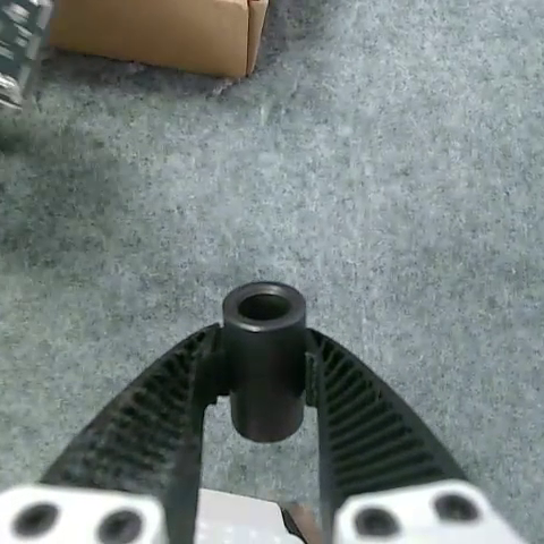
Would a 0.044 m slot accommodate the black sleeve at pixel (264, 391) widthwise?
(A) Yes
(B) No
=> A
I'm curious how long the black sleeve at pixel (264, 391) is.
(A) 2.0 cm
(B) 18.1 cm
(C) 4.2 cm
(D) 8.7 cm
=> C
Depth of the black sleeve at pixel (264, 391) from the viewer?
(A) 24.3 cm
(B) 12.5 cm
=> B
